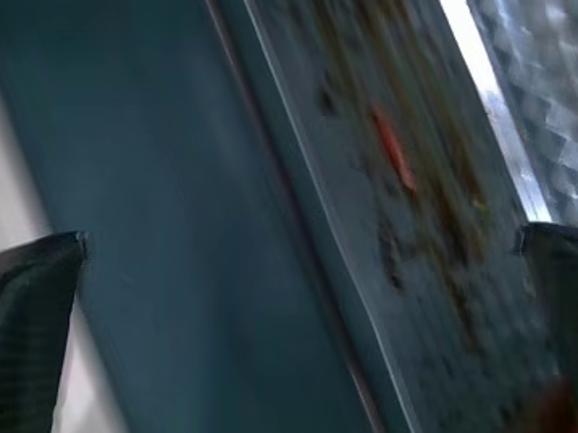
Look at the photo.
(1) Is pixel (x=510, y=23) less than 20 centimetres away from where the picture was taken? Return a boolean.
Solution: False
